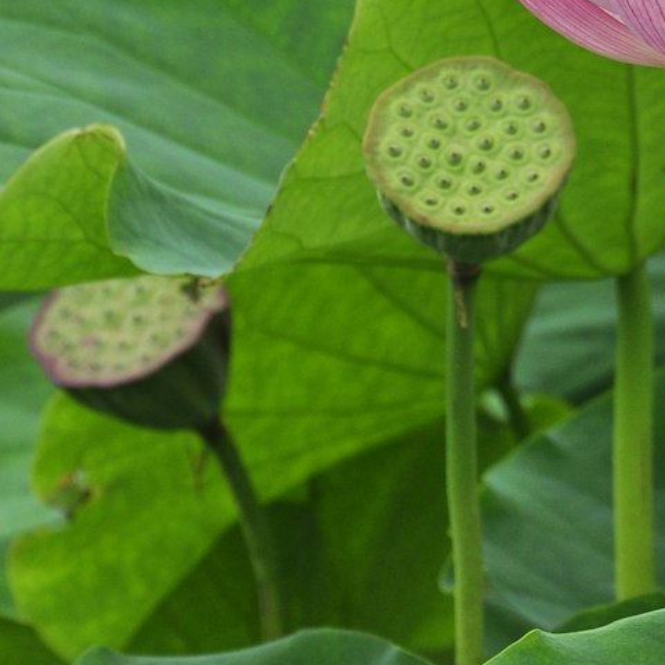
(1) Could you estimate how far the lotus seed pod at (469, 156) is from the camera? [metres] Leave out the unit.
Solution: 0.938
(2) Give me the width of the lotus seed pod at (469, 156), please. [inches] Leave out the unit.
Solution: 2.3
